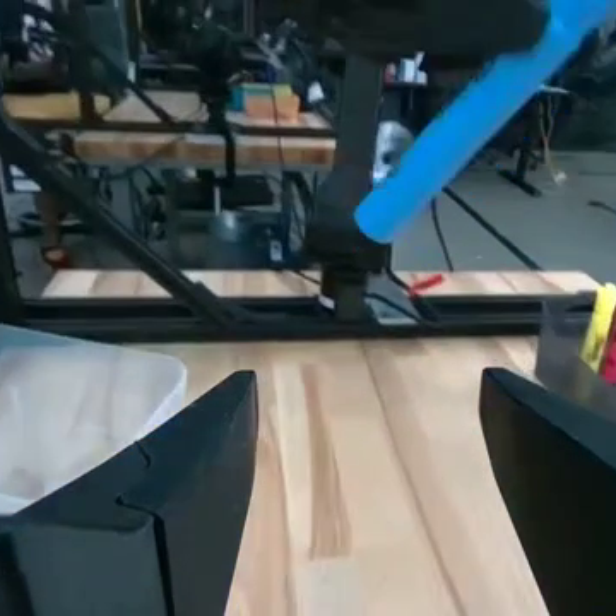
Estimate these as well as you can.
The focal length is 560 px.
tool-frame planar fingertip move to the blue marker at (500, 93):
right by 0.039 metres / up by 0.056 metres
the blue marker at (500, 93) approach depth from the jaw tips:
0.075 metres
